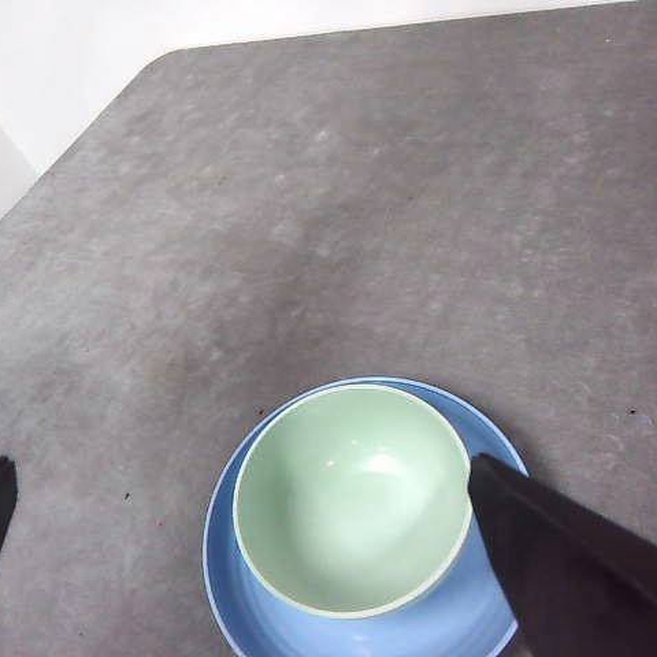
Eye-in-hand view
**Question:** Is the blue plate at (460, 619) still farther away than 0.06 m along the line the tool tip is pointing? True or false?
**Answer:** True.

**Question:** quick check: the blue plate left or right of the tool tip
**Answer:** Right.

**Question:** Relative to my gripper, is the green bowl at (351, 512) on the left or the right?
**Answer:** Right.

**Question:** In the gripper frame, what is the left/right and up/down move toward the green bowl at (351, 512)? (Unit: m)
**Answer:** 0.068 m right, 0.178 m down.

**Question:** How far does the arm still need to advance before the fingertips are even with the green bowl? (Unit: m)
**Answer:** Approx. 0.216 m.

